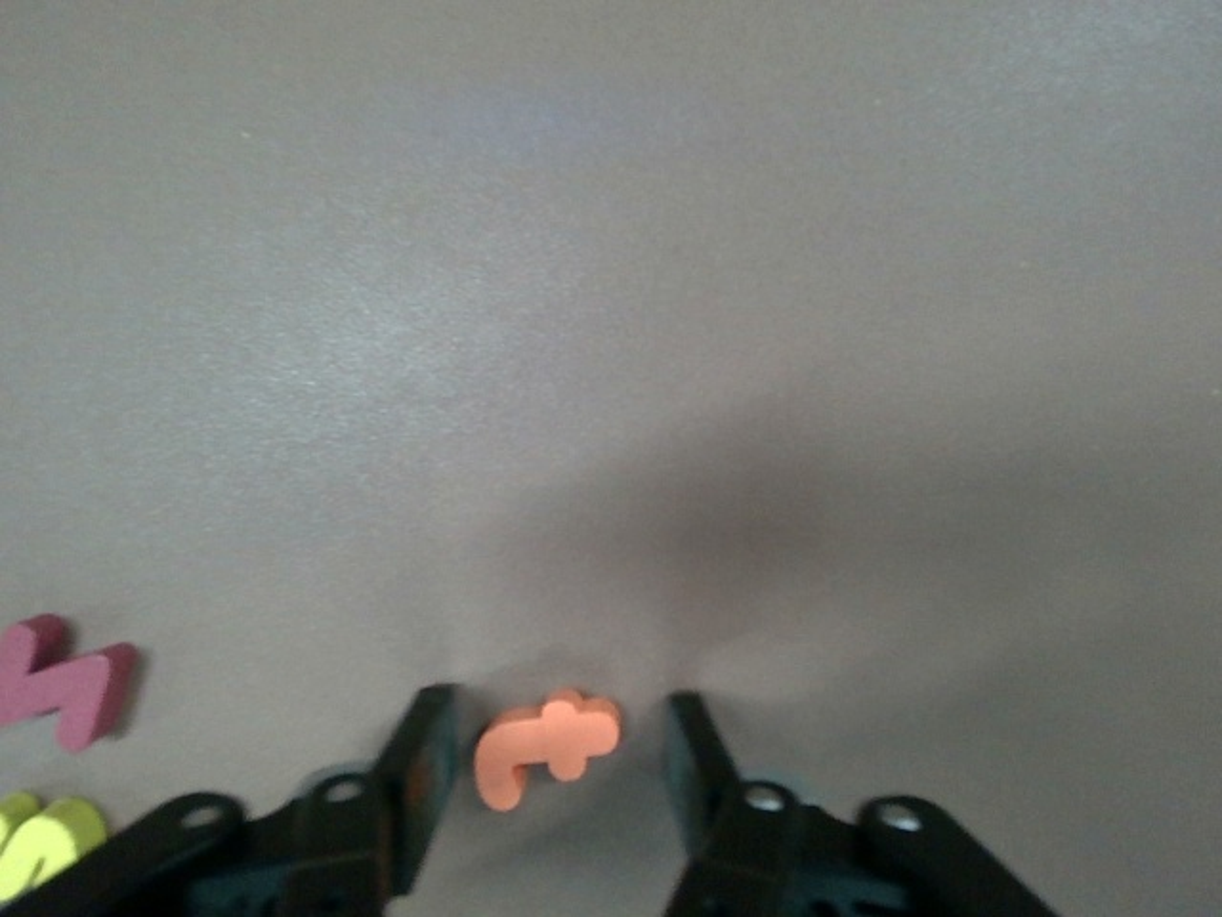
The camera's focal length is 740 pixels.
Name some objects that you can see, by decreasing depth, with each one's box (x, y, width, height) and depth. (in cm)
1. yellow foam letter: [0, 799, 107, 103]; 15.2 cm
2. pink foam letter: [0, 615, 137, 138]; 15.0 cm
3. orange foam letter: [475, 690, 146, 122]; 14.6 cm

